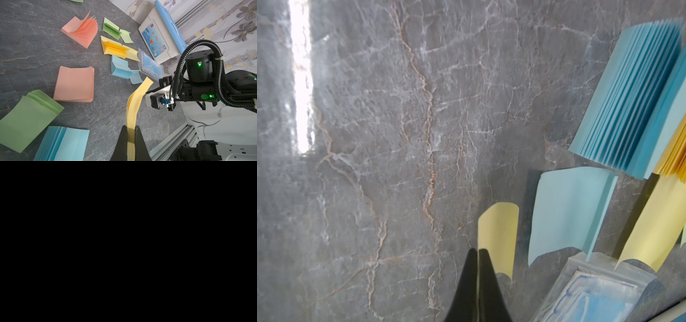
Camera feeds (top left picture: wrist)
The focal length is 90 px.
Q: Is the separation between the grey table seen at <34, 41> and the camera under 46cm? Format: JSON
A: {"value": true}
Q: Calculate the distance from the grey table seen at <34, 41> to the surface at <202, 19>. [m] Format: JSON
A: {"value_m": 0.957}
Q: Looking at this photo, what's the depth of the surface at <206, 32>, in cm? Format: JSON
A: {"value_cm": 65.2}
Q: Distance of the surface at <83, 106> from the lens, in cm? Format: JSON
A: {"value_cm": 22.0}
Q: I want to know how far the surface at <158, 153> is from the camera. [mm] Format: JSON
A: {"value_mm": 328}
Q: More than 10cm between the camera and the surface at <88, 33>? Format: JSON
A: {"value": true}
